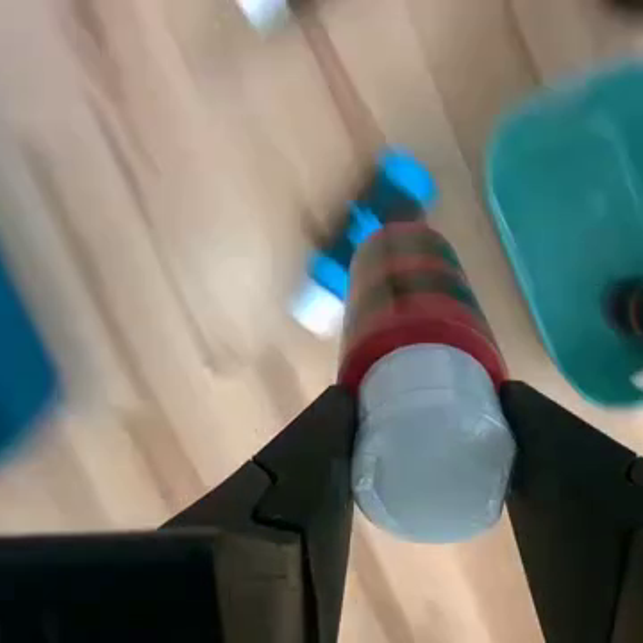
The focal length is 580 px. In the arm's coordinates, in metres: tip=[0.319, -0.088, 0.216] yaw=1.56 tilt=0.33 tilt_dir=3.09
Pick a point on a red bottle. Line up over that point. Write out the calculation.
Red bottle: at (418, 358)
Where the gripper would land: (439, 416)
Error right in the image: about -0.004 m
Error up in the image: about 0.012 m
Image right, in the arm's axes = (cos(yaw), sin(yaw)) = (cos(1.56), sin(1.56)) = (0.011, 1.000)
Image up, in the arm's axes = (-sin(yaw), cos(yaw)) = (-1.000, 0.011)
Move = error right * image right + error up * image up = -0.004 * (0.011, 1.000) + 0.012 * (-1.000, 0.011) = (-0.012, -0.004) m
Target = tip + move = (0.319, -0.088) + (-0.012, -0.004) = (0.307, -0.092) m
Distance to move = sqrt((-0.012)^2 + (-0.004)^2) = 0.013 m
Lined up already (within 0.02 m)? 0.013 < 0.02, so yes
